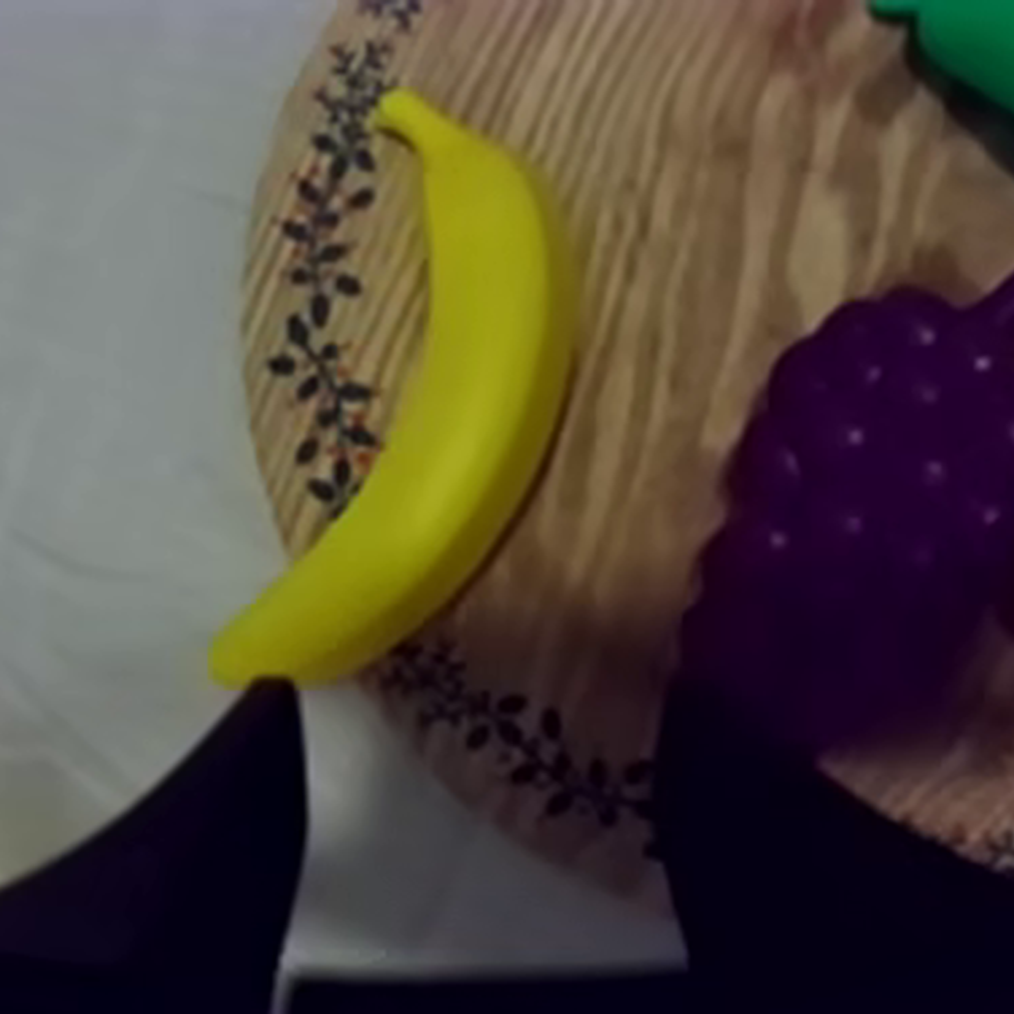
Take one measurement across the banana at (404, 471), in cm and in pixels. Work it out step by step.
Physical span ≈ 13.2 cm
Endpoints: (343, 674), (501, 153)
Apparent span = √((501 − 343)² + (674 − 153)²) = 544 px
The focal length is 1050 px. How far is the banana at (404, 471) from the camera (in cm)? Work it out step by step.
Depth = focal length × physical span / apparent span = 1050 × 13.2 / 544 = 25.5 cm
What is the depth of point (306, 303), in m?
0.275
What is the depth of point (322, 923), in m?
0.291
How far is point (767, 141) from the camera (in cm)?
25.0
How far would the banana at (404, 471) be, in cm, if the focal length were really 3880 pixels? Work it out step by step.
Depth = focal length × physical span / apparent span = 3880 × 13.2 / 544 = 94.1 cm
